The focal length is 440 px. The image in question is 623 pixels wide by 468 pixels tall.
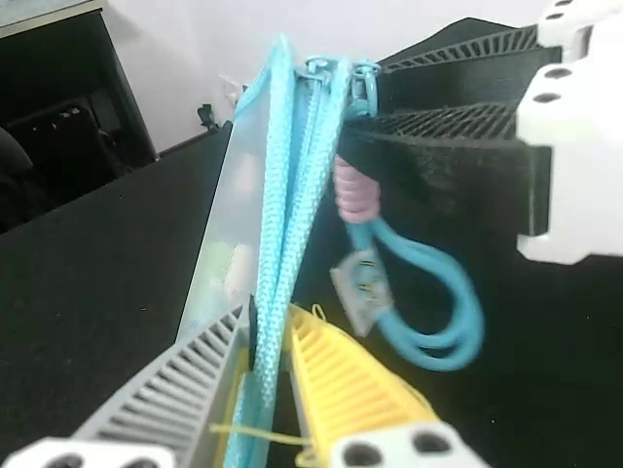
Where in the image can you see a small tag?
[360,287]

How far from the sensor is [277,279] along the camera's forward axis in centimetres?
12.2

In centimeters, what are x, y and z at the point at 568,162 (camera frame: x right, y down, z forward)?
(5.3, -1.3, 8.8)

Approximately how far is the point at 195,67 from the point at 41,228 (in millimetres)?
1249

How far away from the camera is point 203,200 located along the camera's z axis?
41.7cm

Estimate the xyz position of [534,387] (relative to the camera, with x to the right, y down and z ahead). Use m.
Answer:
(0.130, 0.088, 0.248)

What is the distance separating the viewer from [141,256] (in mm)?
374

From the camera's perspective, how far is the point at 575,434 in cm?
22.7

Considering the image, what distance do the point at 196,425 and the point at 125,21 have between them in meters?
1.48

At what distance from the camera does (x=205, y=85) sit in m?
1.60

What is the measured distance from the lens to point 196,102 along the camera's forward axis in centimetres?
160.2

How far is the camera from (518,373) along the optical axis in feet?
0.83

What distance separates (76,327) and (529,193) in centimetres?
32.9

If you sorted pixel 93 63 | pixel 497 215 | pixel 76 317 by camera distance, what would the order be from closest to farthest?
pixel 497 215
pixel 76 317
pixel 93 63

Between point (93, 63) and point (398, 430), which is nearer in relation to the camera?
point (398, 430)

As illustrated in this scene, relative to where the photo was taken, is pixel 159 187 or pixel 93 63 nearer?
pixel 159 187

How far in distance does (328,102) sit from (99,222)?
1.142 feet

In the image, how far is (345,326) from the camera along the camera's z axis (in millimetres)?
293
